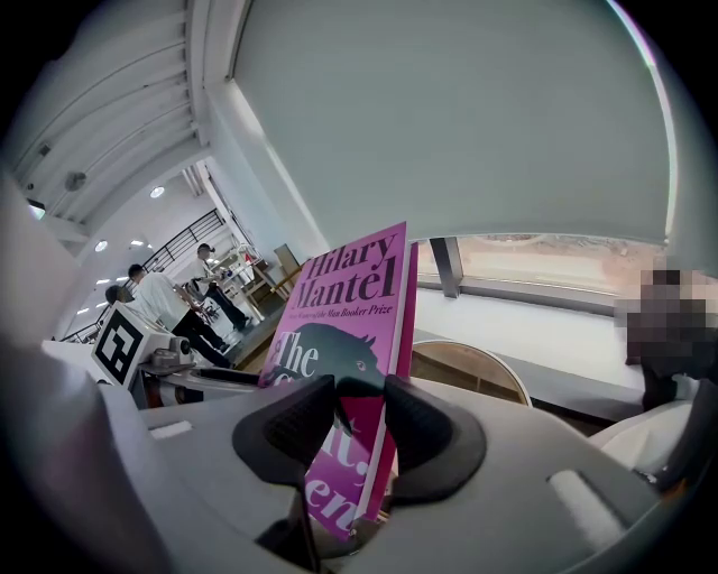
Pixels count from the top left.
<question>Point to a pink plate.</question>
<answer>Pink plate not visible</answer>
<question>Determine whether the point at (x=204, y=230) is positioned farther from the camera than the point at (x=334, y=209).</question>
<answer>Yes</answer>
